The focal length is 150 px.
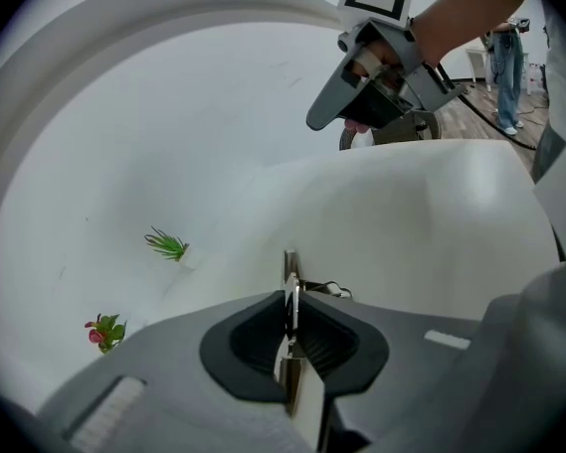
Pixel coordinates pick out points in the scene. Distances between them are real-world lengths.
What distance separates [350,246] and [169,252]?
0.363 metres

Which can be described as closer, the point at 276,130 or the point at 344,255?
the point at 344,255

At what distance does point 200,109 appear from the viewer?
0.340 meters

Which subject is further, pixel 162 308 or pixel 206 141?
pixel 206 141

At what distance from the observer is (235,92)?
39.0 cm

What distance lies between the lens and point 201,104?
1.109ft

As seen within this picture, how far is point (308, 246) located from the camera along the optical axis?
0.198 m

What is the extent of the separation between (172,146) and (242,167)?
21.7 centimetres

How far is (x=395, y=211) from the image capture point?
0.504 ft

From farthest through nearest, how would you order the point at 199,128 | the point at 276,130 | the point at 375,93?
the point at 276,130, the point at 199,128, the point at 375,93

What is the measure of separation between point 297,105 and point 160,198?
0.657 meters

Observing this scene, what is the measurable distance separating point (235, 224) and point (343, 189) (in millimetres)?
251

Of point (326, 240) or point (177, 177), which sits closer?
point (326, 240)

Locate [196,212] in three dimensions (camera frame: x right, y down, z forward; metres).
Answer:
(-0.247, -0.039, 0.396)

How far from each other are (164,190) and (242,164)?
0.806 ft

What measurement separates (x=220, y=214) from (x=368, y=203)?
403mm

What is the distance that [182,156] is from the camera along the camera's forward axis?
344 mm

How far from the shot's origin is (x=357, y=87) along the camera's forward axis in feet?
0.337

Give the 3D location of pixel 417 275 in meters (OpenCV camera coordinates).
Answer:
(0.122, 0.047, 0.106)

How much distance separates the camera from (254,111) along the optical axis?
1.471ft

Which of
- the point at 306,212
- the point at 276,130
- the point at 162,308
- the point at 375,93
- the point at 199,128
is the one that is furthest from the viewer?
the point at 276,130

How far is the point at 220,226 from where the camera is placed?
15.44 inches

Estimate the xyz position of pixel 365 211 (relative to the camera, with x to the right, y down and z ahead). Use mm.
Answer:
(107, -19, 179)
